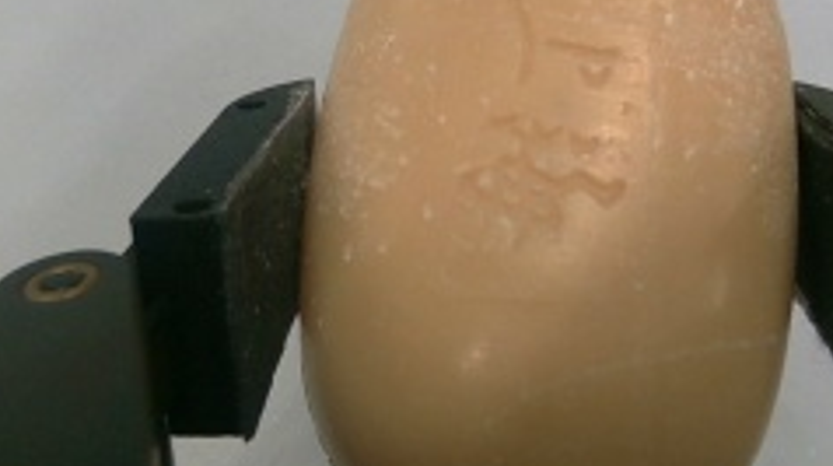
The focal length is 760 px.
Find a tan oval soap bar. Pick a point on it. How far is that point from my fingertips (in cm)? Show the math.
Where the fingertips would meet: pixel (527, 121), depth: about 10.8 cm
Tan oval soap bar: pixel (551, 211), depth: about 7.4 cm
Forward = object depth - fingertip depth = 7.4 - 10.8 = -3.4 cm
Right of the fingertips: about 0.1 cm
Down from the fingertips: about 1.0 cm
Straight-line distance = sqrt(forward^2 + right^2 + down^2) = sqrt((-3.4)^2 + 0.1^2 + 1.0^2) = 3.5 cm
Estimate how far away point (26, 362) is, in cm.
6.2
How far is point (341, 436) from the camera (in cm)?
7.9
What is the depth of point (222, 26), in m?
0.18
